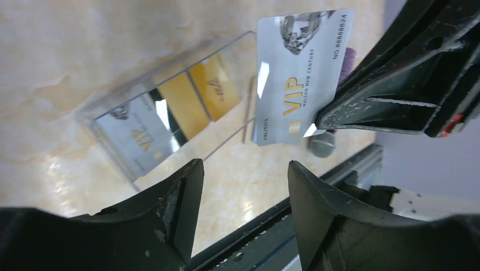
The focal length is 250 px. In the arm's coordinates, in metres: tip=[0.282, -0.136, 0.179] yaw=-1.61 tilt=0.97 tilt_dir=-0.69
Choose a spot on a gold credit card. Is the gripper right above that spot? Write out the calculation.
Gold credit card: pixel (210, 75)
Spot straight below the gripper: (147, 136)
Gap right in the picture ~ 0.083 m
Gap up in the picture ~ 0.069 m
Picture right, in the arm's axes = (cos(yaw), sin(yaw)) = (cos(-1.61), sin(-1.61)) = (-0.039, -0.999)
Picture up, in the arm's axes = (-sin(yaw), cos(yaw)) = (0.999, -0.039)
Move = gap right * picture right + gap up * picture up = 0.083 * (-0.039, -0.999) + 0.069 * (0.999, -0.039) = (0.066, -0.086) m
Target = tip + move = (0.282, -0.136) + (0.066, -0.086) = (0.348, -0.222) m
Length of the move = sqrt(0.066**2 + (-0.086)**2) = 0.108 m
Lined up (within 0.02 m)? 0.108 >= 0.02, so no
